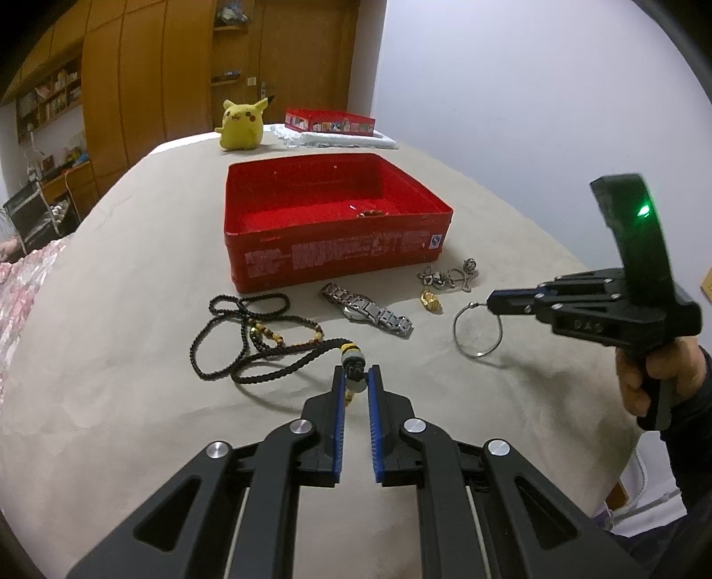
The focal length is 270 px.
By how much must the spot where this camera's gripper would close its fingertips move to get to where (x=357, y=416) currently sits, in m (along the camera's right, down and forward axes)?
(0.001, 0.044, 0.049)

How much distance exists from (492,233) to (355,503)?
1.428 ft

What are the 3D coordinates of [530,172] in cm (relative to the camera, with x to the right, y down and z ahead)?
(76.3, -57.5, 91.7)

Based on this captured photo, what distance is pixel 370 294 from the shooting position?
27.1cm

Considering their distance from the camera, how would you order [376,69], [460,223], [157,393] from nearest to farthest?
[157,393] → [460,223] → [376,69]

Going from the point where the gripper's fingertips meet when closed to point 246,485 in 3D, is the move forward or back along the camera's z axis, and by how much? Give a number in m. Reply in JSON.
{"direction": "back", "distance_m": 0.069}

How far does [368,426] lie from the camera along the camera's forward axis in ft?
0.575

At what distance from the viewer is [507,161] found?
39.68 inches

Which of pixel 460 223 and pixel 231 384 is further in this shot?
pixel 460 223

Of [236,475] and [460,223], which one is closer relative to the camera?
[236,475]

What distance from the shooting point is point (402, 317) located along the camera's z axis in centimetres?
24.3

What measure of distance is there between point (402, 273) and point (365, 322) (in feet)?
0.286

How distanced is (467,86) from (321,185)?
1.296 meters

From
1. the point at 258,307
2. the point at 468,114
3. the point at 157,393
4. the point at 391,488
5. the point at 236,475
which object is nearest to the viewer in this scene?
the point at 236,475

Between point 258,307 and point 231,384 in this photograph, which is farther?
point 258,307

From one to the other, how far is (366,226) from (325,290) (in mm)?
73

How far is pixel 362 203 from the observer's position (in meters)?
0.419

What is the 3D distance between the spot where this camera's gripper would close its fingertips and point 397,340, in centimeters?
10.9

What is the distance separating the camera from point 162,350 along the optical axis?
19.4cm

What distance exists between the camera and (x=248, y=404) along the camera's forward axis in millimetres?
175

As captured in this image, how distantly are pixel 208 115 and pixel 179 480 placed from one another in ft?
7.428

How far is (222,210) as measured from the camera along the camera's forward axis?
0.366 m

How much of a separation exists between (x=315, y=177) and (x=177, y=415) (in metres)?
0.391

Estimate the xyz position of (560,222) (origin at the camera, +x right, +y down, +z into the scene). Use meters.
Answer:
(0.846, -0.337, 0.861)

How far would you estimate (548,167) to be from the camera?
823mm

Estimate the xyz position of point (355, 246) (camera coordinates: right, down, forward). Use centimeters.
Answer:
(0.0, -5.7, 26.7)

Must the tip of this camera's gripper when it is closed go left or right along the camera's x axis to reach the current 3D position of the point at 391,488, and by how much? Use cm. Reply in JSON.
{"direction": "right", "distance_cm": 2.3}
